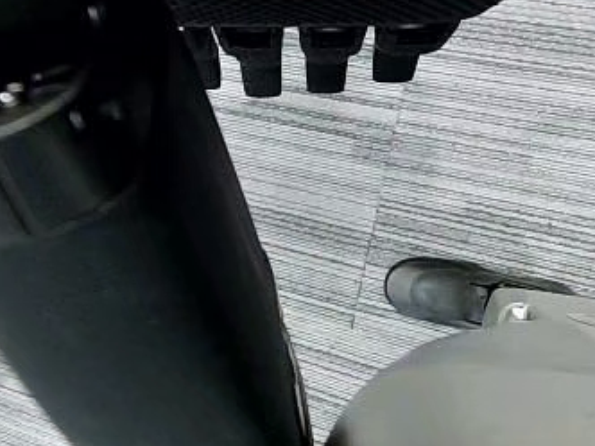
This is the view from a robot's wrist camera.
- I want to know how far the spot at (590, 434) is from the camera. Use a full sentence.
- The camera sees the spot at (590, 434) at a depth of 11.0 centimetres.
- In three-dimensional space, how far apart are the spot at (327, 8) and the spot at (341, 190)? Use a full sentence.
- The real-world distance between the spot at (327, 8) and the spot at (341, 190) is approximately 55.6 centimetres.
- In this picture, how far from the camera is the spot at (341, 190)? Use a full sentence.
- By my estimate, the spot at (341, 190) is 63.2 centimetres from the camera.
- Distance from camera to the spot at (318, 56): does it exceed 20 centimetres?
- No.
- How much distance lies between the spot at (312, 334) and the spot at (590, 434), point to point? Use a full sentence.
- Measured point to point, the spot at (312, 334) and the spot at (590, 434) are 54.6 centimetres apart.
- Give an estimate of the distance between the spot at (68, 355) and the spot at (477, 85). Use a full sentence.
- In the real scene, the spot at (68, 355) and the spot at (477, 85) are separated by 60.0 centimetres, point to point.
